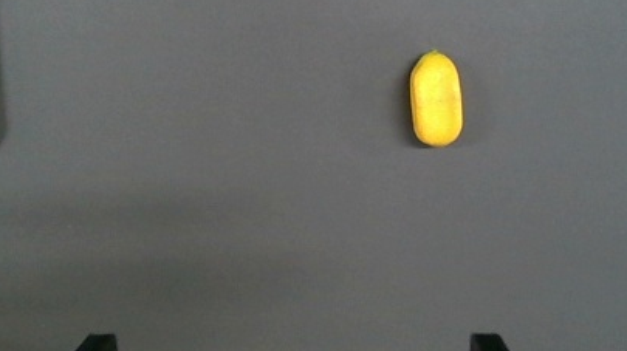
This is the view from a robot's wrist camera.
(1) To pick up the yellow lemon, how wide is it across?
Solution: 4.6cm
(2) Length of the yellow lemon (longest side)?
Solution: 8.8cm
